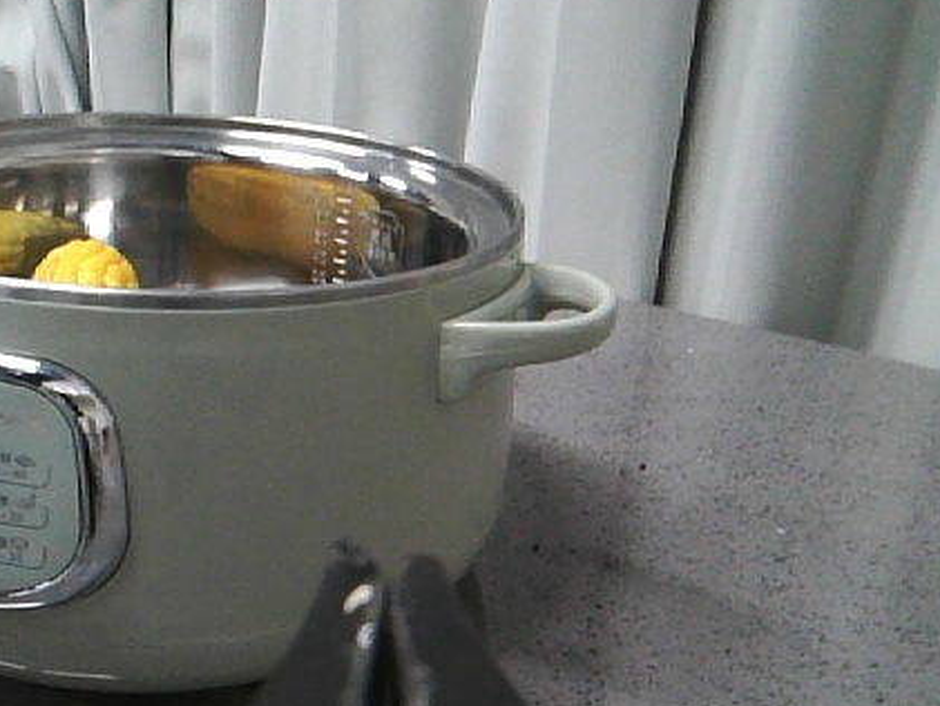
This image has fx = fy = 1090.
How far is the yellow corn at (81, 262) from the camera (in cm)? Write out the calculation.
Actual size: about 3.5 cm
Opposite edges: (42, 260), (133, 265)
Size in pixels = sqrt((133 - 42)^2 + (265 - 260)^2) = 91 px
Distance from the camera = focal length * actual size / size in pixels = 1090 * 3.5 / 91 = 41.9 cm
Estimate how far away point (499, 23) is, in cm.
70.4
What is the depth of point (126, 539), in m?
0.281
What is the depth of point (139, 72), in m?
0.880
